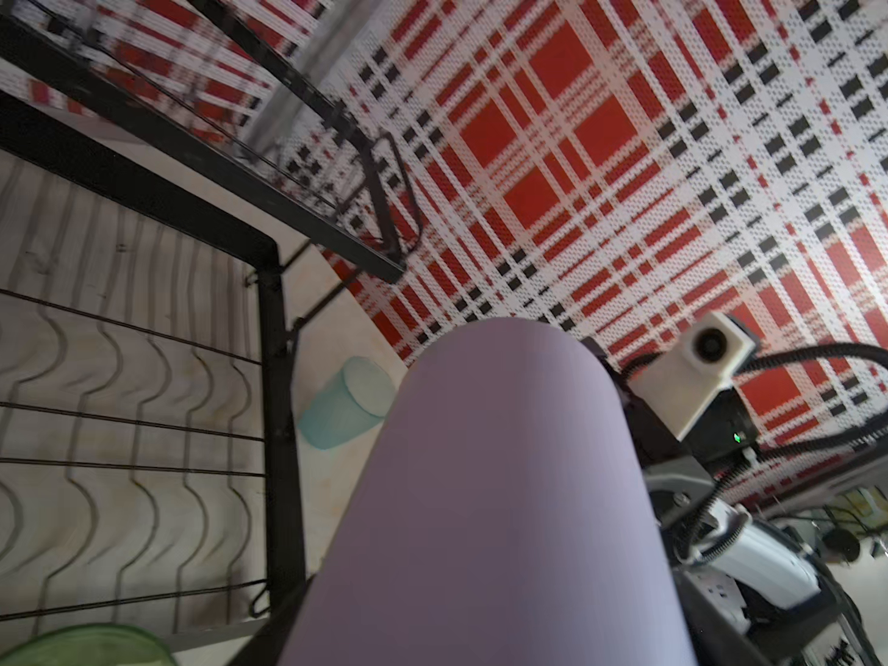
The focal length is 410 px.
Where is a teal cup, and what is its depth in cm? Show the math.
Location: (344, 402)
Edges: (314, 447), (383, 370)
Size in the image = sqrt((383 - 314)^2 + (447 - 370)^2) = 103 px
Real size ≈ 11.7 cm
Depth = focal length * real size / size in the image = 410 * 11.7 / 103 = 46.6 cm
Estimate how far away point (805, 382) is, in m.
0.674
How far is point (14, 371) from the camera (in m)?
0.300
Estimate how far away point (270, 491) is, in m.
0.390
